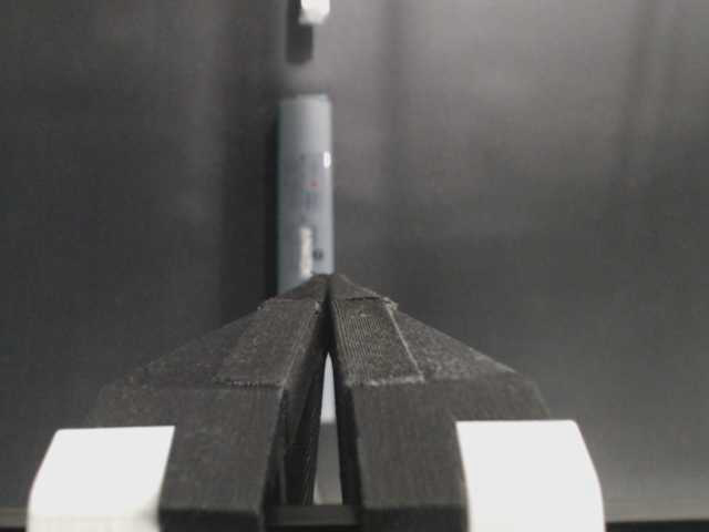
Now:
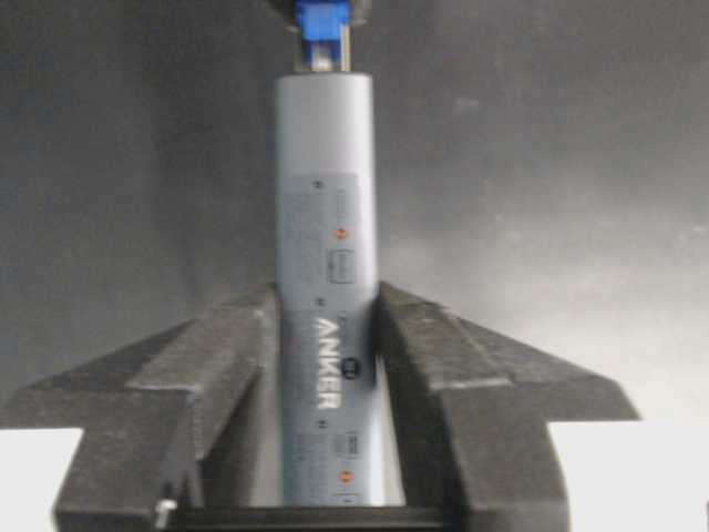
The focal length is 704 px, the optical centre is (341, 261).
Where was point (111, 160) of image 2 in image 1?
[165, 57]
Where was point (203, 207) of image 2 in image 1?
[226, 105]
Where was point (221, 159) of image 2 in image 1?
[248, 72]
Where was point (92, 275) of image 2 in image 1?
[125, 139]
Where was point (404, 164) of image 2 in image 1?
[380, 108]
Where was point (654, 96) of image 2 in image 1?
[558, 95]
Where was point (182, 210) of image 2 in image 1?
[210, 103]
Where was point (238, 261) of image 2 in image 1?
[245, 148]
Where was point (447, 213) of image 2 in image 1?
[407, 149]
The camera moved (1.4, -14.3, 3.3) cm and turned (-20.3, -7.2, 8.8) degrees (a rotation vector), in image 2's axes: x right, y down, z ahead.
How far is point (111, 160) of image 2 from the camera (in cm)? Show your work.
In image 1: (165, 57)
Lens distortion: small
With the camera's turn undone = (165, 57) rotated by (20.3, 7.2, -8.8) degrees = (180, -217)
Shift in y = -217 − 160 = -377 px
Pixels from centre = -217 − 261 = -478 px
Depth = (focal length × move down − pixels from centre × move ahead) ÷ shift = (704 × (-14.3) − (-478) × 3.3) ÷ (-377) = (-10067.2 − (-1577.4)) ÷ (-377) = -8489.8 ÷ (-377) = 22.5 cm
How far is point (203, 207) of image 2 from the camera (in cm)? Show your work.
In image 1: (226, 105)
Lens distortion: small
With the camera's turn undone = (226, 105) rotated by (20.3, 7.2, -8.8) degrees = (259, -170)
Shift in y = -170 − 207 = -377 px
Pixels from centre = -170 − 261 = -431 px
Depth = (focal length × move down − pixels from centre × move ahead) ÷ shift = (704 × (-14.3) − (-431) × 3.3) ÷ (-377) = (-10067.2 − (-1422.3)) ÷ (-377) = -8644.9 ÷ (-377) = 22.9 cm
